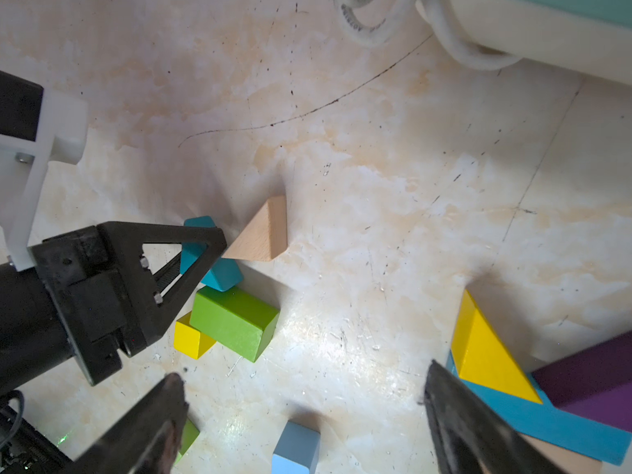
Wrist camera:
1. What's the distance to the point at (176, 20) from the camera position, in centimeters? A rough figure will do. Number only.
21
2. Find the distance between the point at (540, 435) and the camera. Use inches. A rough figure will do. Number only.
7
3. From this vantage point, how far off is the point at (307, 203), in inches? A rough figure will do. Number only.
8
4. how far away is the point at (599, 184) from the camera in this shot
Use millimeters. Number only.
154
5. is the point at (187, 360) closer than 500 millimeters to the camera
yes
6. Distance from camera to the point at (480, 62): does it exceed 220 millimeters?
no
